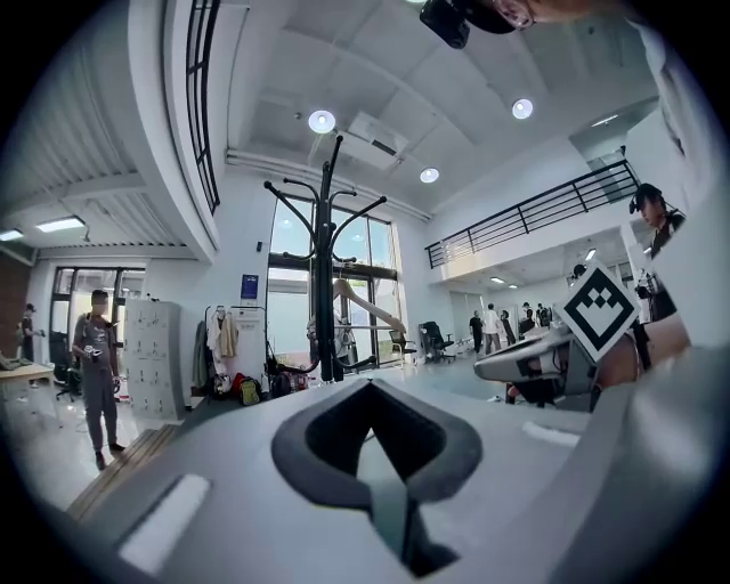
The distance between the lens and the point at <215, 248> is 2.41 m.
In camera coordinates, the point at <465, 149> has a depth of 3.35 m.
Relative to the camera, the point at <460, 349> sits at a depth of 4.87 m.
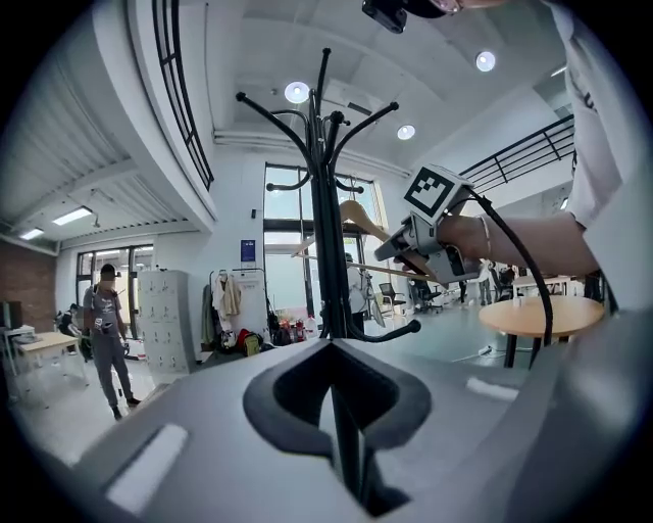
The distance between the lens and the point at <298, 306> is 3.23 m.
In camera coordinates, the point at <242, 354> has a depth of 2.13 m.
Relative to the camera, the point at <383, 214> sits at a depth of 4.32 m.
